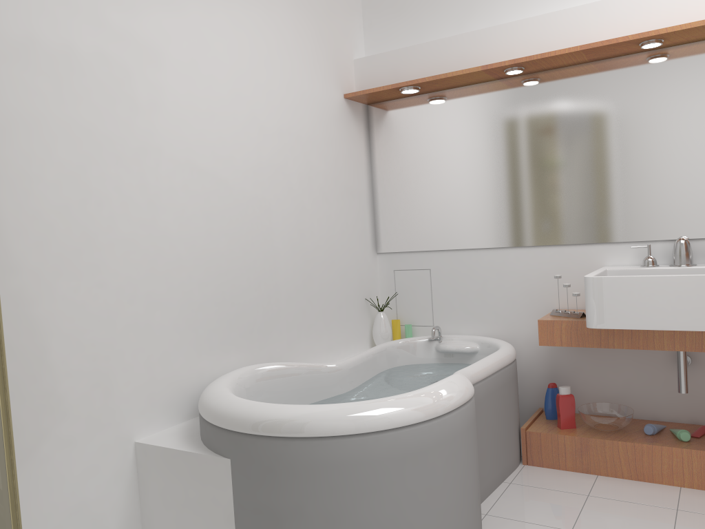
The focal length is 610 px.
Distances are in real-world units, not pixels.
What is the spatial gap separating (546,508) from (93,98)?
2.31m

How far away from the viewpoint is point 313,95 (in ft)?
10.4

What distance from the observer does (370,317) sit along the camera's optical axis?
3.59m

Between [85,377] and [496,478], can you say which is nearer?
[85,377]

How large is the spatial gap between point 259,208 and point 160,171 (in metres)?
0.57

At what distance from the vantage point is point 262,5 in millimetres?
2829

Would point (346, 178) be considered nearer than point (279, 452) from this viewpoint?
No

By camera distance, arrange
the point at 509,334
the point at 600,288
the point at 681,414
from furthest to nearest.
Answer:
the point at 509,334, the point at 681,414, the point at 600,288

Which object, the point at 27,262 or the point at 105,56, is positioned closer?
the point at 27,262

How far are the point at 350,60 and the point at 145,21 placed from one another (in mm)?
1479

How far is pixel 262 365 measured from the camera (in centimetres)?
256

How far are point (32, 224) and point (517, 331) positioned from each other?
7.85 feet

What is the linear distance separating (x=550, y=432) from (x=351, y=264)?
135 cm

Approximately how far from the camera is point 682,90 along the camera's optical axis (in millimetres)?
2790

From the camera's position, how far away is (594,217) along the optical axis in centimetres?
303

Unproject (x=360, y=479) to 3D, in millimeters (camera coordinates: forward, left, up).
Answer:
(1797, -23, -631)

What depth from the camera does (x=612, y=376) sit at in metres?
3.05

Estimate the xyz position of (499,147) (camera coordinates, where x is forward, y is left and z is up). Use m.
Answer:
(3.25, -0.78, 0.62)

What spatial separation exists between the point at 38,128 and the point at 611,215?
8.20 feet

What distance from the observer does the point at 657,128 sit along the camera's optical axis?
2856mm

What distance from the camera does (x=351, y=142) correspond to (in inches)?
137

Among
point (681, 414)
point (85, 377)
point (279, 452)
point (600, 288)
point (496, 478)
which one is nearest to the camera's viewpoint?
point (279, 452)

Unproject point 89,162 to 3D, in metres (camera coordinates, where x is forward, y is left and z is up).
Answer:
(2.03, 0.87, 0.34)
